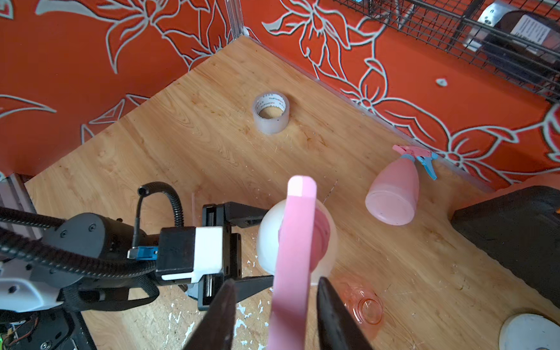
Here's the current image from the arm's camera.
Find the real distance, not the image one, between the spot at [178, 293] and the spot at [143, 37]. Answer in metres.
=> 0.600
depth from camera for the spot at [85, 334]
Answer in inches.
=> 14.9
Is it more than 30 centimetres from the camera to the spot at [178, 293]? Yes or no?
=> yes
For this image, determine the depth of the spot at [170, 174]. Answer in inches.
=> 19.9
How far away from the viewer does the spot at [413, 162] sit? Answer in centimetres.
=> 46.0
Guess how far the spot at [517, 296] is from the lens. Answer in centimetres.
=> 38.4
